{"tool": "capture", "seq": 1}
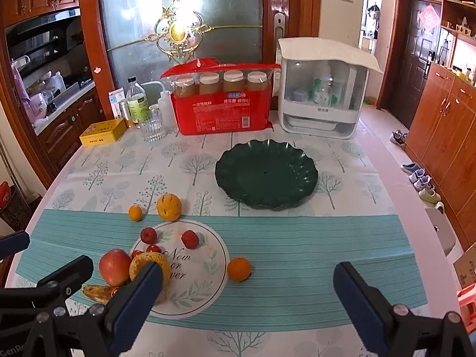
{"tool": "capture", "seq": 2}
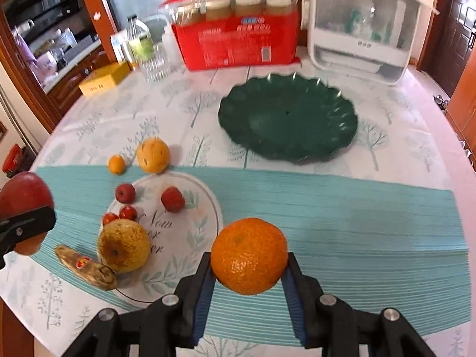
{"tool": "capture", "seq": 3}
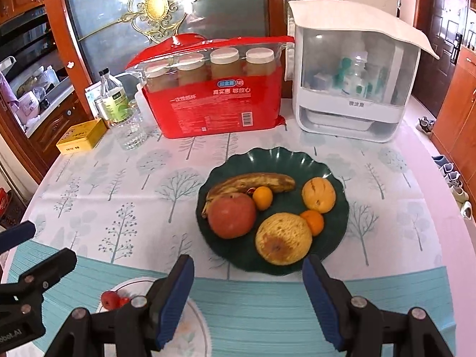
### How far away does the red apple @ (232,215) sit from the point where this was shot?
28.7 centimetres.

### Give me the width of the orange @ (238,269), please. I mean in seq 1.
4.1 centimetres.

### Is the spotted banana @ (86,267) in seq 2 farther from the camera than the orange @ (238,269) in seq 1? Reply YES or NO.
NO.

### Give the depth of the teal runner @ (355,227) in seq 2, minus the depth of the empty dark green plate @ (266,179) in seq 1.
-24.8 centimetres.

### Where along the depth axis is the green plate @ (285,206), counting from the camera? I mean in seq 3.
34.4 centimetres.

